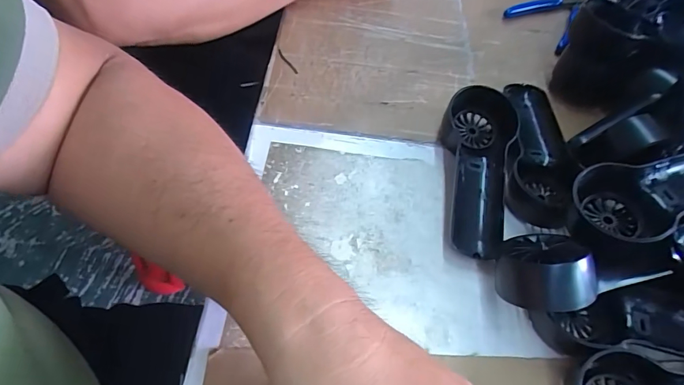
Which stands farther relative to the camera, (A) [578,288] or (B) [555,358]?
(B) [555,358]

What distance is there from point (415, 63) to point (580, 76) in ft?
0.513

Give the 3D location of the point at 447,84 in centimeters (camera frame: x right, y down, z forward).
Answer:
(10.4, -10.6, 42.3)

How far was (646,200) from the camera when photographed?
0.296 metres

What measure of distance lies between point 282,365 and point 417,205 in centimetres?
20.1

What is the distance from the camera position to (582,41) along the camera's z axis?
0.396 m

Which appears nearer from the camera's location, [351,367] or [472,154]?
[351,367]

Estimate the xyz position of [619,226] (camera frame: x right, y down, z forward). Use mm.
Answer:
(193, 23, 299)

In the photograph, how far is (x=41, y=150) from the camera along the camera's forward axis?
0.804 ft

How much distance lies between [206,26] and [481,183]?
0.908ft

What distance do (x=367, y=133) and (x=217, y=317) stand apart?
7.76 inches

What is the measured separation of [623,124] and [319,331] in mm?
317

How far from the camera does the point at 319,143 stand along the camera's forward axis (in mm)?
374

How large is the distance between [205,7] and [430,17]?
0.827 ft

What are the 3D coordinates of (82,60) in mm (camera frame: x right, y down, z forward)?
(-156, -80, 260)

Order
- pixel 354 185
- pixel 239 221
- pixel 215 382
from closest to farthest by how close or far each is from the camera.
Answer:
pixel 239 221, pixel 215 382, pixel 354 185

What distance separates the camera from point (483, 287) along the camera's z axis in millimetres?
316

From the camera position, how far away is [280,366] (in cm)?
17.9

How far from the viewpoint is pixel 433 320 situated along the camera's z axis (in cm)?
29.9

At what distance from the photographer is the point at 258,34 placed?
57.0cm

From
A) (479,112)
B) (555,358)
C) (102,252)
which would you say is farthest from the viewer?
(102,252)

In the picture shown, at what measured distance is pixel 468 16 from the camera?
486 millimetres
